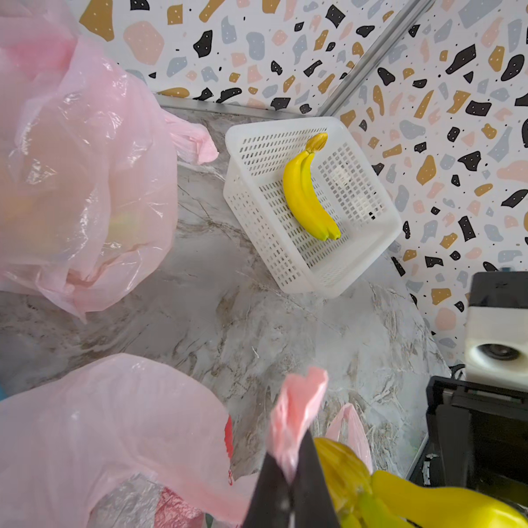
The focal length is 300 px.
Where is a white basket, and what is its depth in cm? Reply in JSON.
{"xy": [273, 136], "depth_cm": 48.6}
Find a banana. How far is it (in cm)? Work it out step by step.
Position in the image: (309, 211)
Edge pixels: (303, 151), (316, 237)
Apparent size = √((316 - 303)² + (237 - 151)²) = 87 px
Actual size ≈ 15.3 cm
Depth = focal length × actual size / apparent size = 300 × 15.3 / 87 = 52.8 cm
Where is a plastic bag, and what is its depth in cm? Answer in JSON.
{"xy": [56, 134], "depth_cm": 20.6}
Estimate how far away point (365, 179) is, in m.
0.633
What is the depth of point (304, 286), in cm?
41.7
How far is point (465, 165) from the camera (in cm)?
65.8
